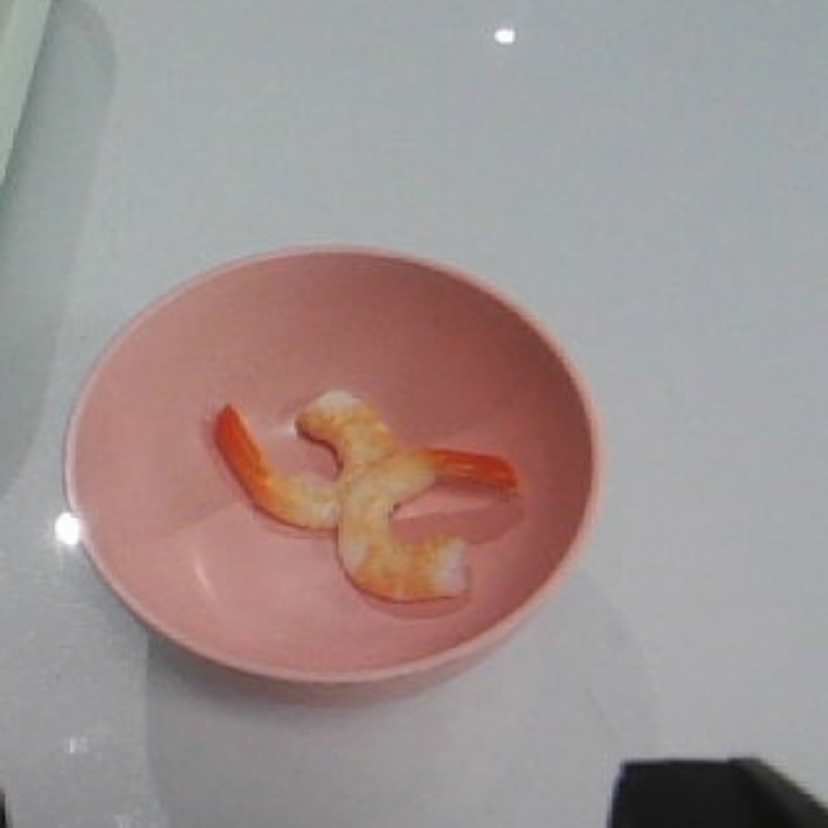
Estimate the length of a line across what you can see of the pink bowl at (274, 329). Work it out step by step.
Real size: about 13.1 cm
Edges: (69, 466), (597, 466)
Size in the image = 597 - 69 = 528 px
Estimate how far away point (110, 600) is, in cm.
36.9
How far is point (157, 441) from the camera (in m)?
0.359
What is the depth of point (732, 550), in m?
0.369
